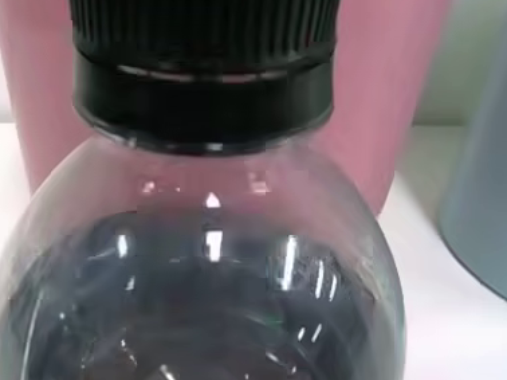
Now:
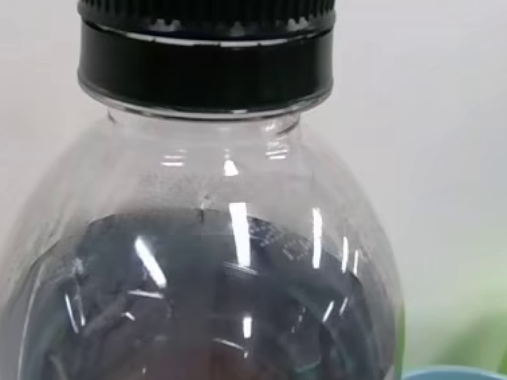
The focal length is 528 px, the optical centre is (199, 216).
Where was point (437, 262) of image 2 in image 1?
out of view
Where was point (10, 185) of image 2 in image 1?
out of view
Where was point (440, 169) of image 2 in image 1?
out of view
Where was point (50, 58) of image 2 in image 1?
out of view
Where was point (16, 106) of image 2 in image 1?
out of view
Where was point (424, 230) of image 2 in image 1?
out of view
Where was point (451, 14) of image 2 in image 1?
out of view
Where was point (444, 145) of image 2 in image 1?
out of view
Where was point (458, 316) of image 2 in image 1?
out of view
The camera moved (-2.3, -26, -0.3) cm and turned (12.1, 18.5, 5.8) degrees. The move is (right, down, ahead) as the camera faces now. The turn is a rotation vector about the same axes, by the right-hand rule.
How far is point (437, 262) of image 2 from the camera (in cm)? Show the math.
Same point in image 1: out of view, so can't triangulate
Estimated depth ≈ 39.1 cm
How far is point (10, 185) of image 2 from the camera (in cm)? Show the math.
Same point in image 1: out of view, so can't triangulate
Estimated depth ≈ 26.4 cm
